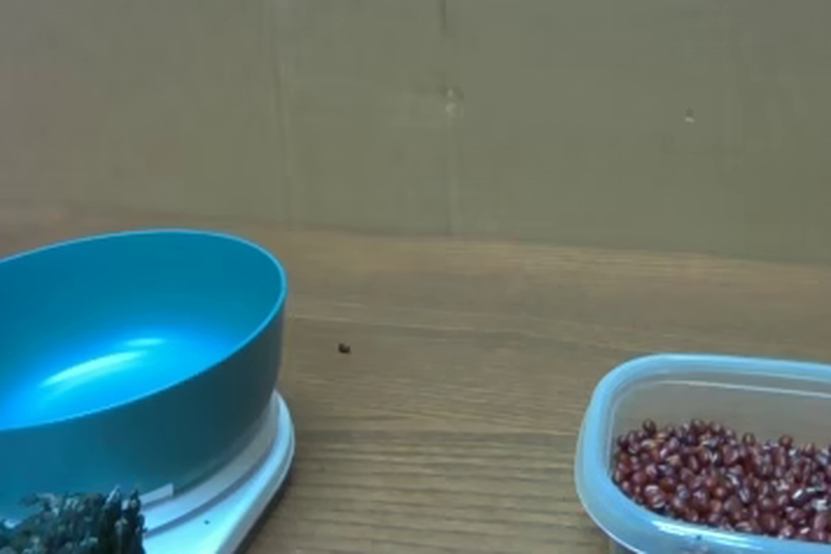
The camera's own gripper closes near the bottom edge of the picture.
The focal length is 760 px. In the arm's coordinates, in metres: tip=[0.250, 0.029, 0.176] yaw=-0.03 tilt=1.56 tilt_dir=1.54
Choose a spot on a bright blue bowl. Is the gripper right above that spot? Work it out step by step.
Bright blue bowl: pixel (66, 375)
Spot straight below the gripper: below the image
Gap right in the image ≈ -0.226 m
Gap up in the image ≈ 0.244 m
Image right, in the arm's axes = (cos(yaw), sin(yaw)) = (cos(-0.03), sin(-0.03)) = (1.000, -0.030)
Image up, in the arm's axes = (-sin(yaw), cos(yaw)) = (0.030, 1.000)
Move = gap right × image right + gap up × image up = -0.226 × (1.000, -0.030) + 0.244 × (0.030, 1.000) = (-0.219, 0.251) m
Target = tip + move = (0.250, 0.029) + (-0.219, 0.251) = (0.031, 0.280) m
Distance to move = √((-0.219)² + 0.251²) = 0.333 m
Lined up (within 0.02 m)? 0.333 ≥ 0.02, so no
